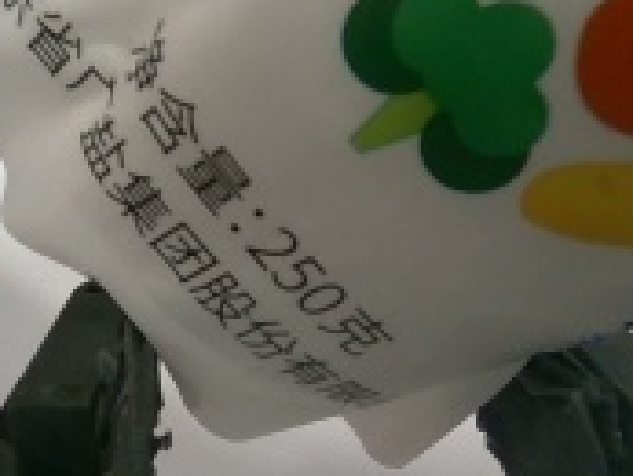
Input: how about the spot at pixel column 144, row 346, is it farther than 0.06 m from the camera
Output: Yes.
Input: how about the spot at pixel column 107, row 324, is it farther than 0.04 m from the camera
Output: Yes.
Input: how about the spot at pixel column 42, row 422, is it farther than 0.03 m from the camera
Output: Yes.
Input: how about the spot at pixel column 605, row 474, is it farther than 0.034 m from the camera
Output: Yes.
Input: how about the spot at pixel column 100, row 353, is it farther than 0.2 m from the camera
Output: No.
